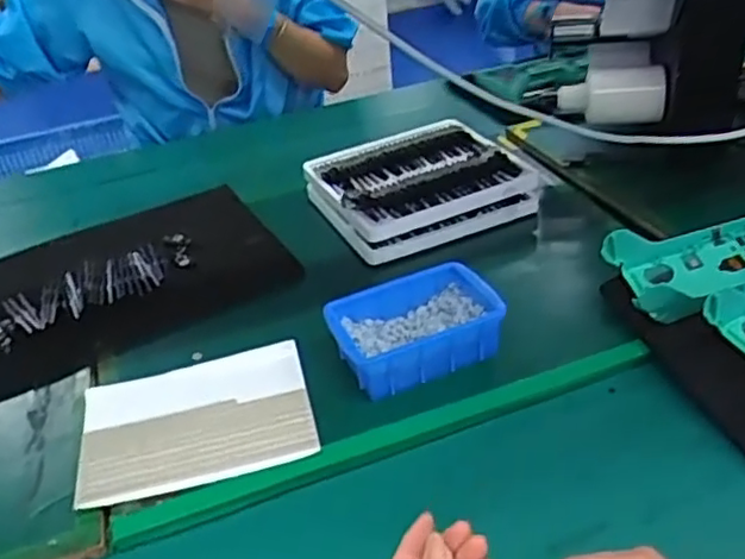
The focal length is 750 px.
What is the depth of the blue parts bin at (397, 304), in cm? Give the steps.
Endpoints: (341, 357), (500, 297)
Real size ≈ 15.9 cm
Size in the image = √((500 − 341)² + (357 − 297)²) = 170 px
Distance = focal length × real size ÷ size in the image = 750 × 15.9 ÷ 170 = 70.1 cm
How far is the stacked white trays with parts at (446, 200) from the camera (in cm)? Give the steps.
Endpoints: (327, 221), (529, 158)
Real size ≈ 26.3 cm
Size in the image = √((529 − 327)² + (221 − 158)²) = 212 px
Distance = focal length × real size ÷ size in the image = 750 × 26.3 ÷ 212 = 93.0 cm
